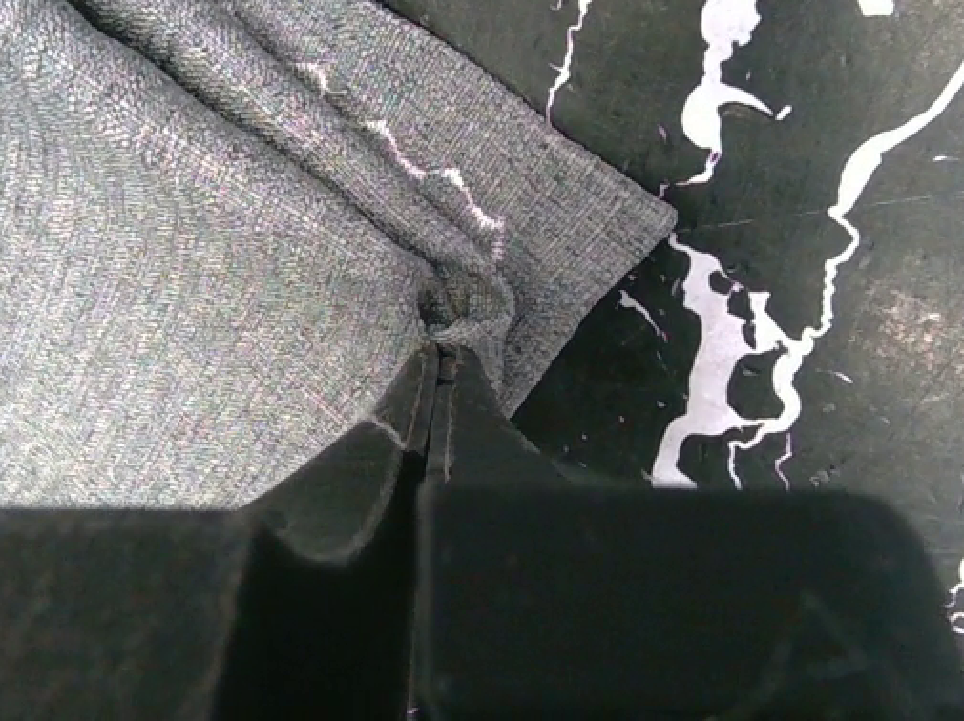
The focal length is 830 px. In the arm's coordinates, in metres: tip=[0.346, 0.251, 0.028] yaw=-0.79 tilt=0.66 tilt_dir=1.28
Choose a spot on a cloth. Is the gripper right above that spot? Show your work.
Cloth: at (102, 191)
Where the gripper would land: (461, 346)
Gap right in the picture ≈ -0.076 m
Gap up in the picture ≈ 0.027 m
Picture right, in the arm's axes = (cos(yaw), sin(yaw)) = (cos(-0.79), sin(-0.79)) = (0.704, -0.710)
Picture up, in the arm's axes = (-sin(yaw), cos(yaw)) = (0.710, 0.704)
Move = gap right * picture right + gap up * picture up = -0.076 * (0.704, -0.710) + 0.027 * (0.710, 0.704) = (-0.034, 0.073) m
Goal = tip + move = (0.346, 0.251) + (-0.034, 0.073) = (0.312, 0.324) m
Distance to move = sqrt((-0.034)^2 + 0.073^2) = 0.081 m
Lined up (within 0.02 m)? 0.081 >= 0.02, so no
